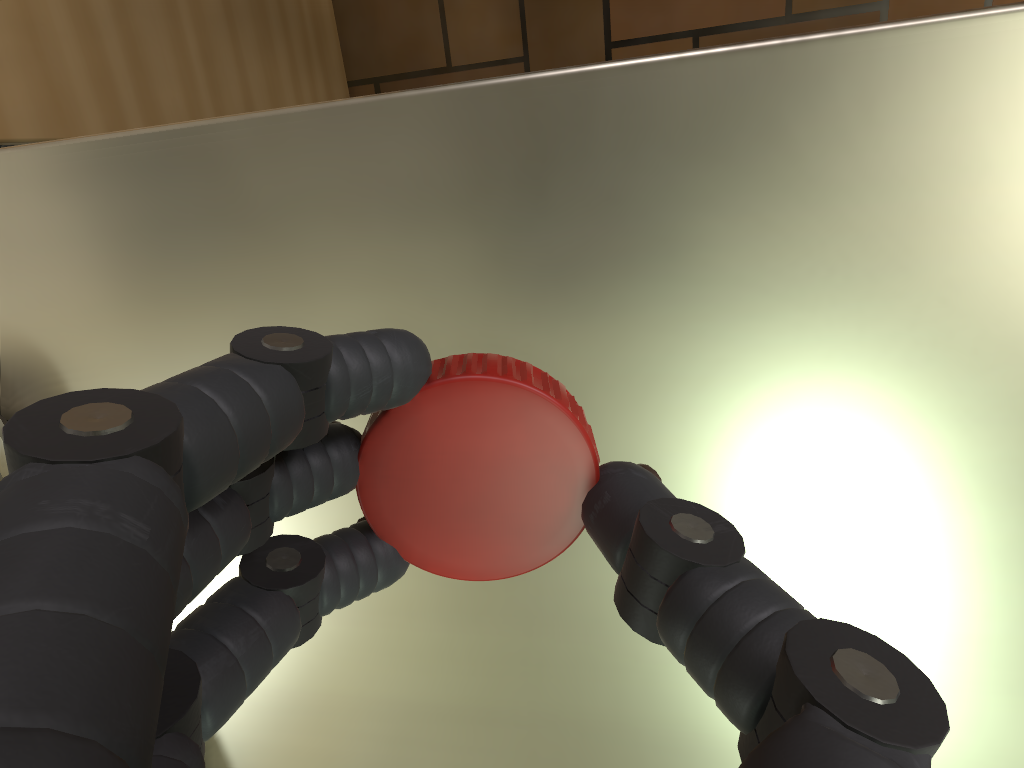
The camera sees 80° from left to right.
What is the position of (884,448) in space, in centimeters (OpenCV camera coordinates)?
(13.2, 2.3, 21.9)

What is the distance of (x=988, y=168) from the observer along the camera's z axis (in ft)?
0.594

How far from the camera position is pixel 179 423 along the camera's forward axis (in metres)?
0.074

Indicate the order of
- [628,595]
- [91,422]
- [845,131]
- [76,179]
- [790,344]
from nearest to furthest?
[91,422] < [628,595] < [845,131] < [790,344] < [76,179]

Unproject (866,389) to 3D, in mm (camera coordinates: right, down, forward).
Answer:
(122, 2, 212)

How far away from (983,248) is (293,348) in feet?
0.671

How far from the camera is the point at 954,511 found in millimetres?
223

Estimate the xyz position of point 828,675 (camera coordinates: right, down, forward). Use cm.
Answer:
(4.3, 4.0, 8.4)

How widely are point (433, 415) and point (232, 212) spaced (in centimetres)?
16.0

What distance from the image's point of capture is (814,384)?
21.5 centimetres

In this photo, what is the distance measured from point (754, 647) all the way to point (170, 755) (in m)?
0.084

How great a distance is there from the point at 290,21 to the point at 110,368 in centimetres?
66.6

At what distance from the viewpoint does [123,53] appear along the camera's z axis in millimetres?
512

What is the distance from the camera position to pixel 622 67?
0.189 m

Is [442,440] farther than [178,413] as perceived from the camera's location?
Yes

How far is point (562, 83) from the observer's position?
0.194m

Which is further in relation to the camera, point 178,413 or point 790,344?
point 790,344

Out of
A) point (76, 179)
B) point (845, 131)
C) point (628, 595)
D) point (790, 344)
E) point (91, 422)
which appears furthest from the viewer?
point (76, 179)

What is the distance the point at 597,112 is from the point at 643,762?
0.293 metres

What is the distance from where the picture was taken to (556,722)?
0.301 meters

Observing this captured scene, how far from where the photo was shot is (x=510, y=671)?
29.4 cm

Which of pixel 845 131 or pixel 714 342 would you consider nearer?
pixel 845 131

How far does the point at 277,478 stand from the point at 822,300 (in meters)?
0.178
